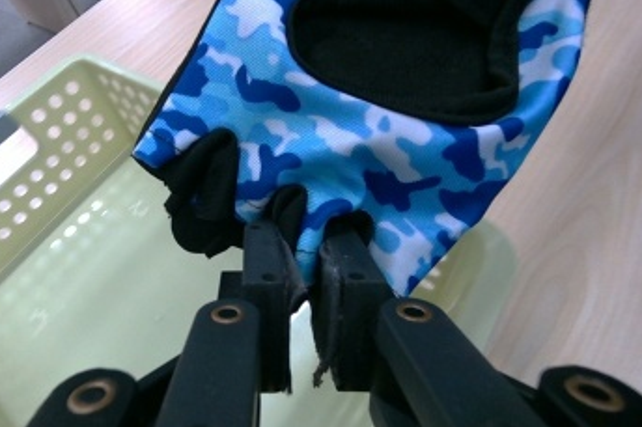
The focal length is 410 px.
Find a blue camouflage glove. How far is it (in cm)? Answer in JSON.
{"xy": [374, 101], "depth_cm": 8.3}
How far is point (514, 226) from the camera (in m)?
0.237
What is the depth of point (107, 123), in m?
0.306
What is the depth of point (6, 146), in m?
0.363
